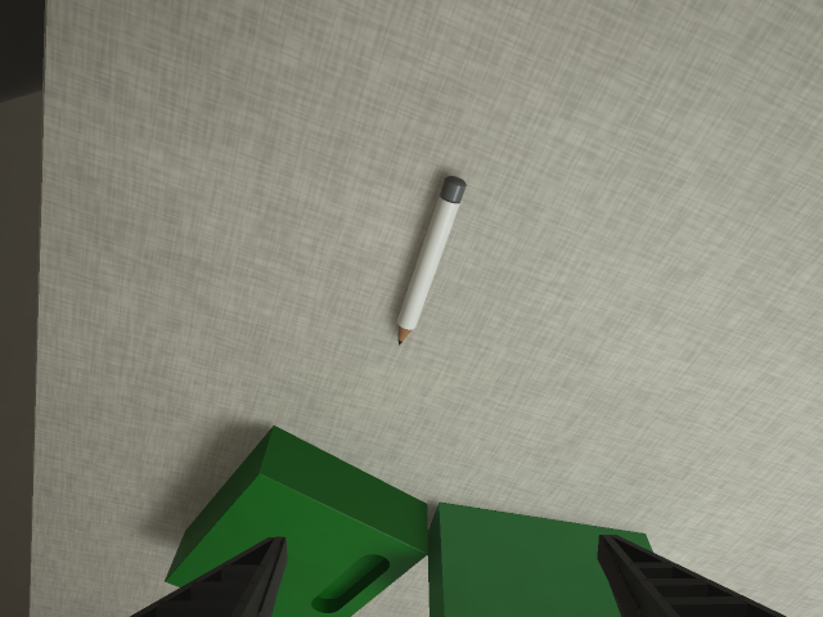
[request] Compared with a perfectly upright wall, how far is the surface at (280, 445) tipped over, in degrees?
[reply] Approximately 0 deg
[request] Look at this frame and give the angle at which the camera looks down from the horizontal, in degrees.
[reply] Approximately 59 deg
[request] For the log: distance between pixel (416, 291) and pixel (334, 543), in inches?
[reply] Approximately 7 inches
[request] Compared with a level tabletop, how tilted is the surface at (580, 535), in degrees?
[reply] Approximately 90 deg
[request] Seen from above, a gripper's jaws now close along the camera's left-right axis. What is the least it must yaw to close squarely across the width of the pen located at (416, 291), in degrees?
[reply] Approximately 16 deg
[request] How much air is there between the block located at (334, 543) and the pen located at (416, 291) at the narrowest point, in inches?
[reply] Approximately 4 inches
